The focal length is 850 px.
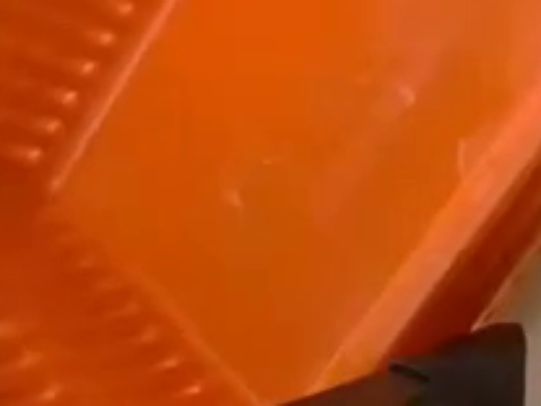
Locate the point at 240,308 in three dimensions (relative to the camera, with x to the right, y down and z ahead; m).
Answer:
(-0.005, 0.022, 0.178)

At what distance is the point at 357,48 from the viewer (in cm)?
16.9

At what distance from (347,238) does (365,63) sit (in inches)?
1.36

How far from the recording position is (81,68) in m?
0.201

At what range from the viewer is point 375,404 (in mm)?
68

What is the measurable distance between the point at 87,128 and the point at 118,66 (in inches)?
0.65

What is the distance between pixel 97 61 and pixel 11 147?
0.027 metres

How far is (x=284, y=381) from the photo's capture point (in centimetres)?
17.1

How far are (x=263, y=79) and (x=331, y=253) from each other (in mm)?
40

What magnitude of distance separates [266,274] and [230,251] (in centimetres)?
1.0

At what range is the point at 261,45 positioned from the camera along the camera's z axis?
183mm

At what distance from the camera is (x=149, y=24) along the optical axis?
0.199 meters

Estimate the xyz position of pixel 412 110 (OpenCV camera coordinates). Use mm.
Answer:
(27, -18, 160)

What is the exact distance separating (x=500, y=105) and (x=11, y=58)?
104 mm

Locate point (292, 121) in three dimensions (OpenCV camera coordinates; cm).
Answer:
(0.5, -1.7, 17.6)

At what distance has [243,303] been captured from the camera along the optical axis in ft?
0.585

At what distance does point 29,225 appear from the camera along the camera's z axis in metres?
0.201

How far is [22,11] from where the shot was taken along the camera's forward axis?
19.0cm
